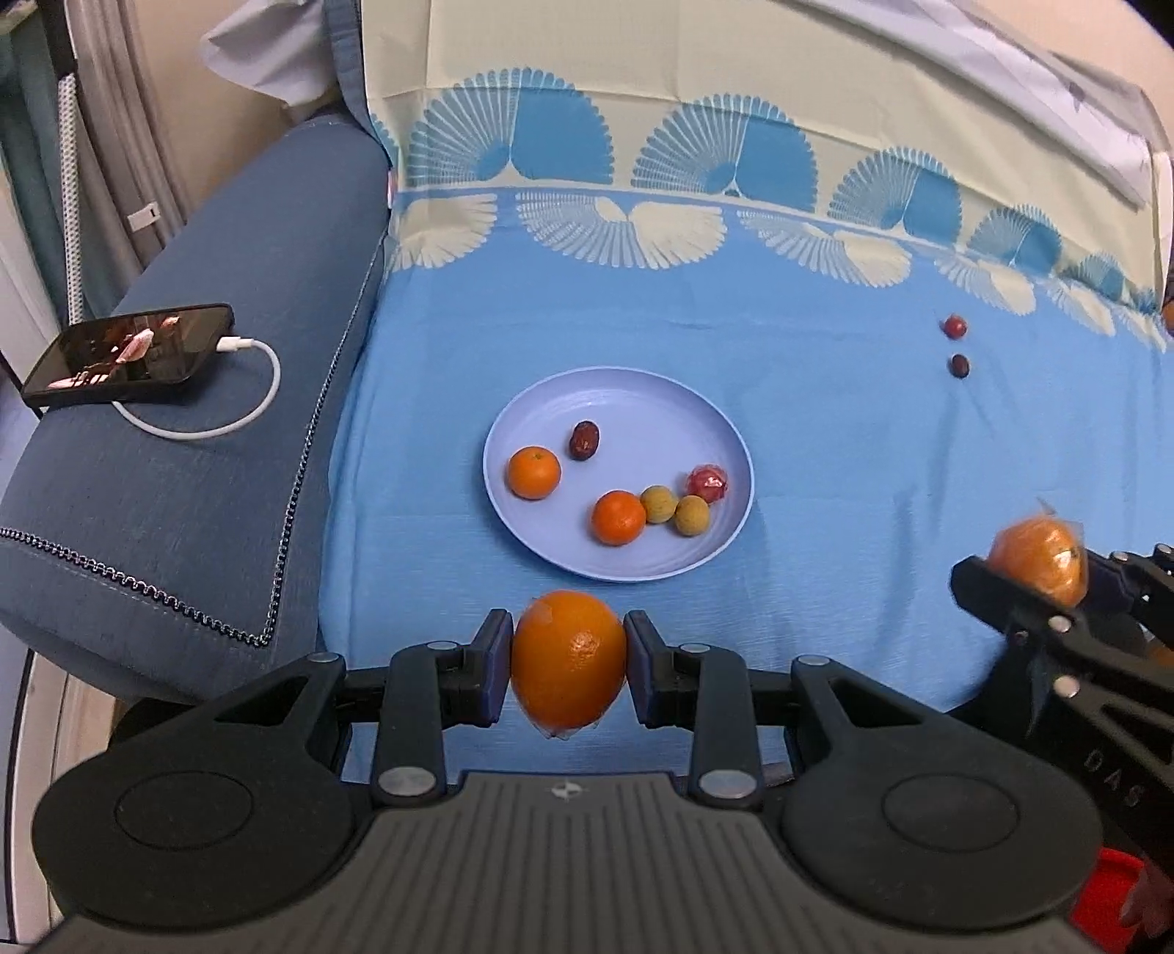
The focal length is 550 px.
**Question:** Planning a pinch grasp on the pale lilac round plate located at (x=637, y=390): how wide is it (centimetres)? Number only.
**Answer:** 20.4

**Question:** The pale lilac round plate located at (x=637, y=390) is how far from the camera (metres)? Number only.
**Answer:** 0.463

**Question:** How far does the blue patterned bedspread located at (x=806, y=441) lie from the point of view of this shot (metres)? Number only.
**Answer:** 0.453

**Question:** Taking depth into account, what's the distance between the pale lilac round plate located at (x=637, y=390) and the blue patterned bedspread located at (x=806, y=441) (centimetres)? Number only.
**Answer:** 15.8

